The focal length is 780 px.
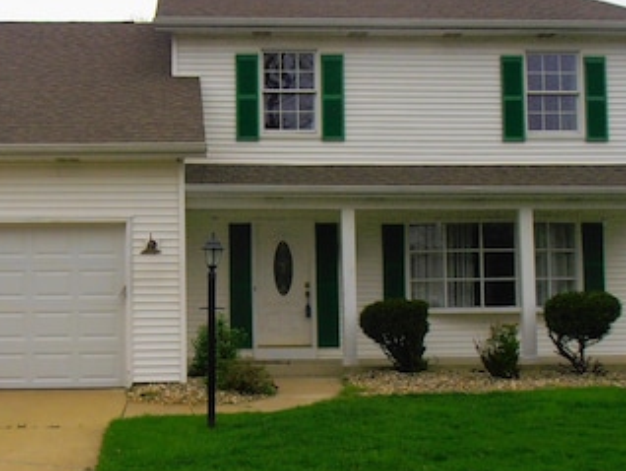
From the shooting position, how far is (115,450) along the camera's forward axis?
21.3 feet

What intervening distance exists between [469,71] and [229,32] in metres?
4.15

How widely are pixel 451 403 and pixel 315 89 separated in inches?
250

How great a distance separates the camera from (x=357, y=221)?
13.4m

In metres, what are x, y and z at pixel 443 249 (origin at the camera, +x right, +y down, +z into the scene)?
(2.20, 0.25, 13.63)

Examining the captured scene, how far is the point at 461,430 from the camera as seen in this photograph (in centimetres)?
734

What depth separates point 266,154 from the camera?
508 inches

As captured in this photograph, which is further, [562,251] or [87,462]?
[562,251]

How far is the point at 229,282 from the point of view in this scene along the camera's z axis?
1268cm

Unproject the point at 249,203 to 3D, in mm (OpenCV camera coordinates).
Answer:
(-1002, -483, 11976)

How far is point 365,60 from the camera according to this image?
13.5 m

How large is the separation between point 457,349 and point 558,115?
438 centimetres

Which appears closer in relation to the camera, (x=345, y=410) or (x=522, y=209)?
(x=345, y=410)

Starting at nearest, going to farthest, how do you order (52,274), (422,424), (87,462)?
(87,462) → (422,424) → (52,274)

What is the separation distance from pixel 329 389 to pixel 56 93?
6.24 m

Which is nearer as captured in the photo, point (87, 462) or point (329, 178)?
point (87, 462)

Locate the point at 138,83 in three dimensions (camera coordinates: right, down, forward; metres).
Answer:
(-2.84, -2.47, 12.53)

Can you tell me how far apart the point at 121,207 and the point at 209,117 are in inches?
112

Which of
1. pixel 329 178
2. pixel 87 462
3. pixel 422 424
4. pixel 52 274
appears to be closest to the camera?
pixel 87 462

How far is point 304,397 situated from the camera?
31.6ft

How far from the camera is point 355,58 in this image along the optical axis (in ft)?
44.1

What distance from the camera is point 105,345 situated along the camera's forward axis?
34.3 feet

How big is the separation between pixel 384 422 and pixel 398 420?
6.9 inches
